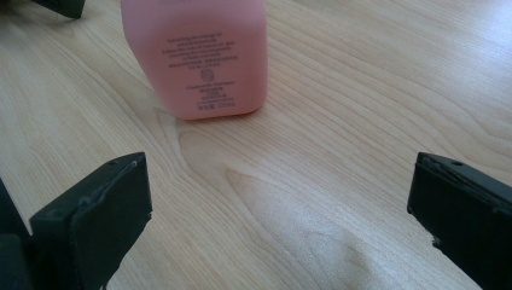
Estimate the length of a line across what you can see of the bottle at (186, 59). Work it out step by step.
True size: about 6.6 cm
Edge pixels: (137, 59), (267, 59)
Apparent size = 267 - 137 = 130 px
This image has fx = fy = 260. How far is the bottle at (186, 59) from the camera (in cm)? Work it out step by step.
Depth = focal length * true size / apparent size = 260 * 6.6 / 130 = 13.2 cm
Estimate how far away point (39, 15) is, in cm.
26.7
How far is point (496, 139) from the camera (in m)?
0.153
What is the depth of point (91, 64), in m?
0.219
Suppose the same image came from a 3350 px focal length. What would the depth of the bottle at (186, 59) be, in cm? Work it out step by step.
Depth = focal length * true size / apparent size = 3350 * 6.6 / 130 = 170.1 cm
